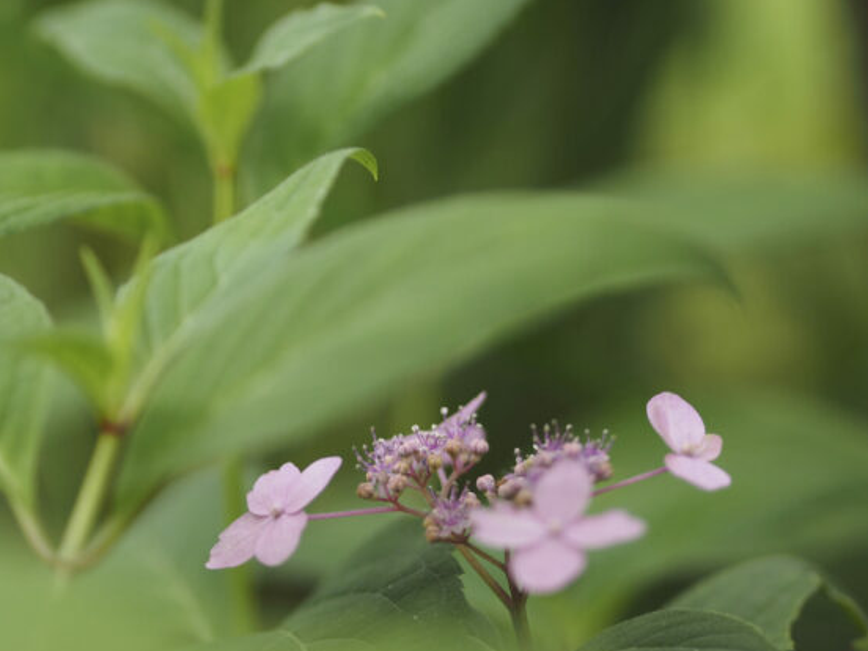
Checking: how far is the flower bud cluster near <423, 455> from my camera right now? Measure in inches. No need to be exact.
10
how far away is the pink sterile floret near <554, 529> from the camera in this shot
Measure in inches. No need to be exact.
9
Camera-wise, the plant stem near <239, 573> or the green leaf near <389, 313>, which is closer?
green leaf
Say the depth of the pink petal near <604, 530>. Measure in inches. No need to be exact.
8
